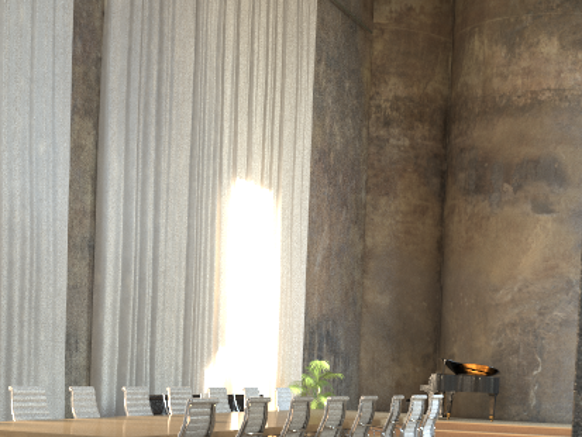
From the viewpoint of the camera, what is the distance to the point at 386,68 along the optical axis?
94.9ft

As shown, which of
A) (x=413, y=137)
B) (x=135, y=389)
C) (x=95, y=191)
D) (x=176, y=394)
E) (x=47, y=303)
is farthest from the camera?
(x=413, y=137)

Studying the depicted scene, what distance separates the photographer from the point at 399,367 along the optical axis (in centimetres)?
2832

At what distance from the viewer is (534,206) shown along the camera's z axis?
26.9 m

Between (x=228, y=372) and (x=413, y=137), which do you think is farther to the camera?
(x=413, y=137)

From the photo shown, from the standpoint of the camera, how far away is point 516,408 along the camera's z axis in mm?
26409

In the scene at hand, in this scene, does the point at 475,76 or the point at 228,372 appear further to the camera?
the point at 475,76

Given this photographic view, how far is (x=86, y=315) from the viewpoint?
17.2m

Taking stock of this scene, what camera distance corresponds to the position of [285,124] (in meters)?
23.7

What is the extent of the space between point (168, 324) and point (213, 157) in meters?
3.11

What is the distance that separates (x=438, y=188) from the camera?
2935cm

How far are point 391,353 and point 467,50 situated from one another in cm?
692

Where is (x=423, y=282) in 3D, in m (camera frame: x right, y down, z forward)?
(3.06, 1.46, 28.85)

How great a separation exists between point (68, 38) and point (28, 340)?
395 centimetres

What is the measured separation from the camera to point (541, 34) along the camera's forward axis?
27.3 metres

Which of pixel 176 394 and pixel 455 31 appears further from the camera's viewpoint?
pixel 455 31

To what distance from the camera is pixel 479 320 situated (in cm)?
2724

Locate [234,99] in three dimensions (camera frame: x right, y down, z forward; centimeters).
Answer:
(-92, -193, 2161)

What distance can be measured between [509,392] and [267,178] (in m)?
7.73

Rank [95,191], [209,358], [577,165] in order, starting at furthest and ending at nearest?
[577,165]
[209,358]
[95,191]

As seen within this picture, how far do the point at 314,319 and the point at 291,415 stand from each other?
51.0 feet

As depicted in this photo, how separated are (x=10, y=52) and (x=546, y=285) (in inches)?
567

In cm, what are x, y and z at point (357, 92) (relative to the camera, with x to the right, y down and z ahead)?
(146, -267, 2798)
